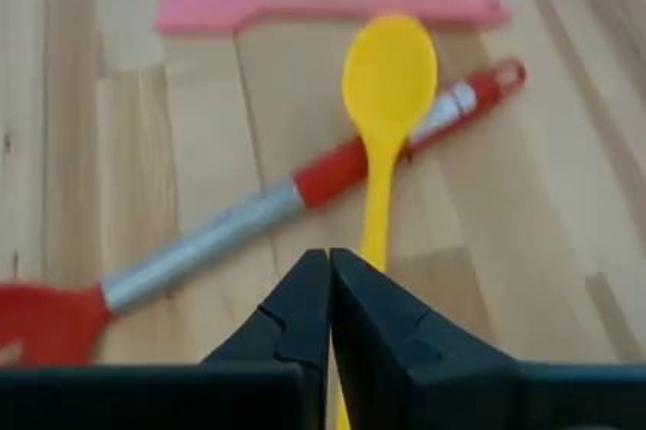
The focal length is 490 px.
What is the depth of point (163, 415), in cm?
3.5
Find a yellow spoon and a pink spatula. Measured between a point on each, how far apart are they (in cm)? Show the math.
Yellow spoon: pixel (391, 61), depth ≈ 23.6 cm
Pink spatula: pixel (209, 6), depth ≈ 30.7 cm
Difference in the image plane ≈ 11.1 cm
Depth difference = 30.7 - 23.6 = 7.1 cm
Distance = sqrt(difference in the image plane^2 + depth difference^2) = sqrt(11.1^2 + 7.1^2) = 13.2 cm
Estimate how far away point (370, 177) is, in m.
0.23
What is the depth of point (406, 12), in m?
0.28
